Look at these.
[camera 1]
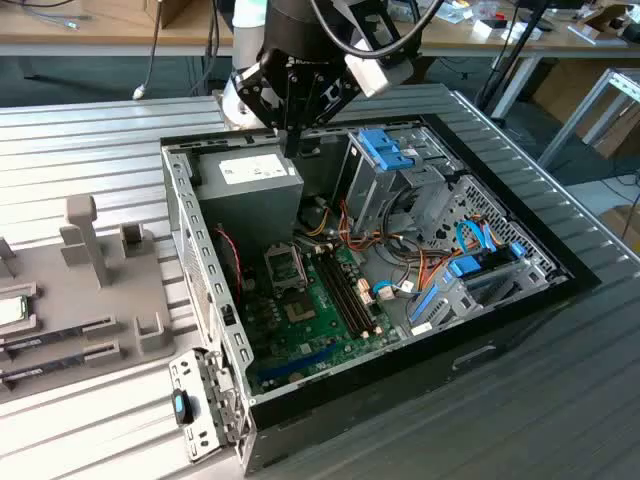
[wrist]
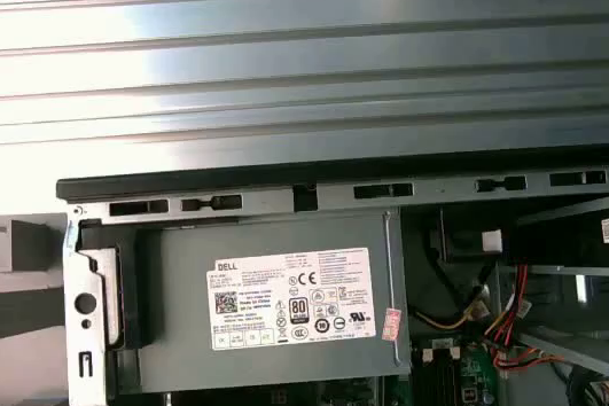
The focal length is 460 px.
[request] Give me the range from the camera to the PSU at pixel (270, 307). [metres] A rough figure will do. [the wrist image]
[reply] 0.22 m
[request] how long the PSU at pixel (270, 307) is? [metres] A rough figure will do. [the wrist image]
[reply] 0.12 m
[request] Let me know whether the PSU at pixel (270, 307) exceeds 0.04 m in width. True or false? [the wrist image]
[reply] True
